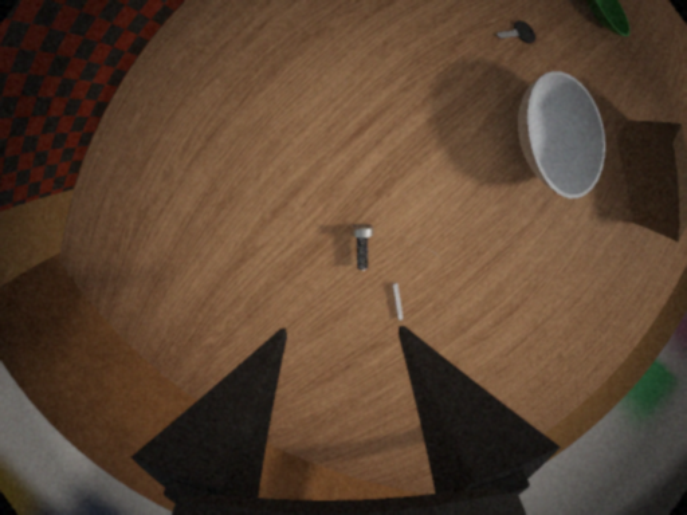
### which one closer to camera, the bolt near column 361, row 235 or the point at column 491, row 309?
The bolt near column 361, row 235 is closer to the camera.

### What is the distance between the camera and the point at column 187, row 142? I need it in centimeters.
18.3 cm, roughly.

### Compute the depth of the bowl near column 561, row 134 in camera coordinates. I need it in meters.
The depth is 0.171 m.

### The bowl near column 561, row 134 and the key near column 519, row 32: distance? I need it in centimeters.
Best guess: 11.1 cm.

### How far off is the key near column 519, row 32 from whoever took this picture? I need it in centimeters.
It's 13.7 cm away.

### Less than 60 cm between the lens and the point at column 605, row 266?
Yes

